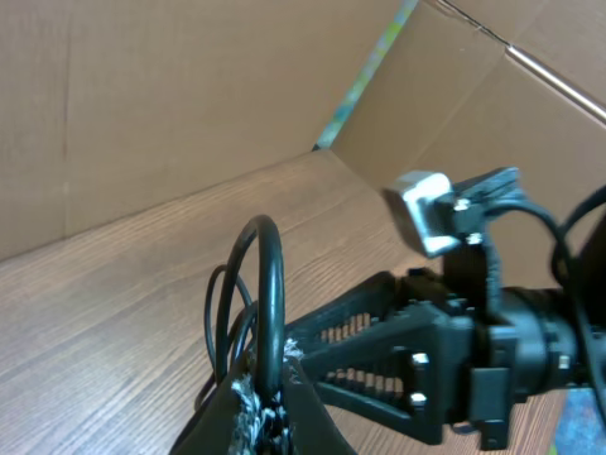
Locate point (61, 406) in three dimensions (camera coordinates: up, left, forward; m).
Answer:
(-0.228, 0.308, 0.498)

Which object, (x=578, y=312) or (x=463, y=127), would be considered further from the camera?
(x=463, y=127)

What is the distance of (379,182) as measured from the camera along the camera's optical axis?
3.684ft

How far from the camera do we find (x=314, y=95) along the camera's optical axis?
91.5 cm

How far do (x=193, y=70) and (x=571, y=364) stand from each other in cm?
57.0

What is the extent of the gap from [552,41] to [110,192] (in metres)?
0.832

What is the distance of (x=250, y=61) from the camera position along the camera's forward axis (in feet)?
2.217

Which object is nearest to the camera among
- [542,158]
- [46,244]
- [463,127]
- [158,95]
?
[158,95]

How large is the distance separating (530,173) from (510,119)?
12.0cm

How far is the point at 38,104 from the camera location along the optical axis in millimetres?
457

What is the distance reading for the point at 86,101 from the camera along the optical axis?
0.504 m

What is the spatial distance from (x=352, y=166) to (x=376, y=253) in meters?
0.307

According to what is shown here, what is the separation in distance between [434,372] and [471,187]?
0.294 ft

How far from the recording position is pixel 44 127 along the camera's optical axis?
48.5 cm

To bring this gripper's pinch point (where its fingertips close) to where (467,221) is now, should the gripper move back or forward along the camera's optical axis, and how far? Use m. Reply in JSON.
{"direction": "forward", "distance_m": 0.110}

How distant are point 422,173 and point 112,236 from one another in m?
0.612

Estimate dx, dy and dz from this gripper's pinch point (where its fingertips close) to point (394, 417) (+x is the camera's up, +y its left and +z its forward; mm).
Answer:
(-58, -52, 106)

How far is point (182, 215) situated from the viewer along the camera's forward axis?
2.590ft

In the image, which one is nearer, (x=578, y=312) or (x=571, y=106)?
(x=578, y=312)

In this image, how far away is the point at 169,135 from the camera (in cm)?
66.3

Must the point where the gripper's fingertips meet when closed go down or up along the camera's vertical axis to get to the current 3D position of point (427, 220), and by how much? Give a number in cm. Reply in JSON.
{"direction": "up", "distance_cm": 3.8}

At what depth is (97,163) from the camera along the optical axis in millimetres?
591

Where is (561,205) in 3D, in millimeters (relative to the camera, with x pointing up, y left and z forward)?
(45, -520, 862)

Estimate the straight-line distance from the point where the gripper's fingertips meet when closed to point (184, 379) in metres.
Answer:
0.552

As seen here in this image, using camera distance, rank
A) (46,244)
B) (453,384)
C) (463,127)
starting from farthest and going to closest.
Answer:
(463,127) > (46,244) > (453,384)

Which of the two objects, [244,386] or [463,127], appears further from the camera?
[463,127]

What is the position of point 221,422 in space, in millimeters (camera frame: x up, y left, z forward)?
(-29, 12, 61)
